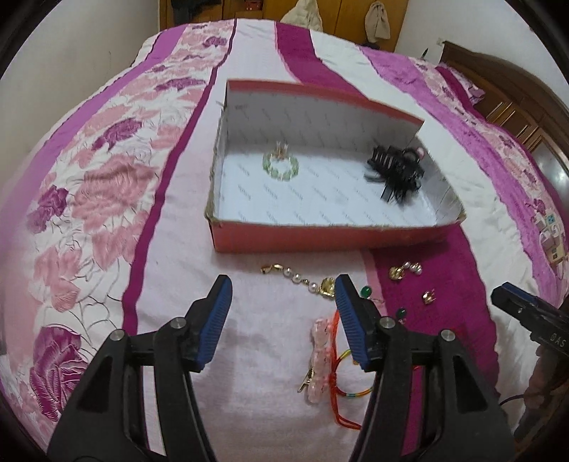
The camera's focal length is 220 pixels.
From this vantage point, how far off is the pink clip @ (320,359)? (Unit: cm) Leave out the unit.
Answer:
13.2
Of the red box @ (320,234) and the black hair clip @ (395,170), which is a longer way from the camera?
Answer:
black hair clip
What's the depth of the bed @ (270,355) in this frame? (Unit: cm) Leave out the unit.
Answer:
13.5
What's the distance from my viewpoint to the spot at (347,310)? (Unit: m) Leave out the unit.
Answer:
0.084
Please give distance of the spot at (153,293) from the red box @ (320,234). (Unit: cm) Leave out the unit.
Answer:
13.7
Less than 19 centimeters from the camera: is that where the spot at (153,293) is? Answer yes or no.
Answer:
yes
